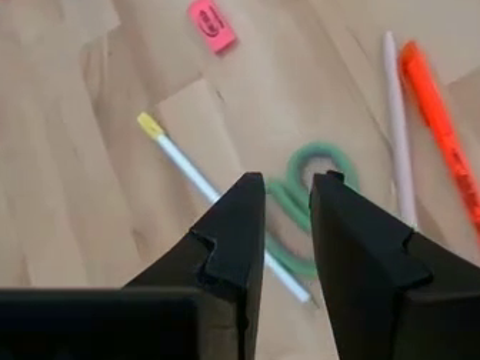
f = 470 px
Which side edge of the image is the scissors not nearer to than the pink eraser, left or right?
Left.

Measuring how far the pink eraser is from the scissors, with the tape's end hooked on the scissors, which way does the tape run across the photo: right or left?
Left.

If the photo were read like a map with north at the top, which of the pink eraser or the scissors would be further north?
The pink eraser.

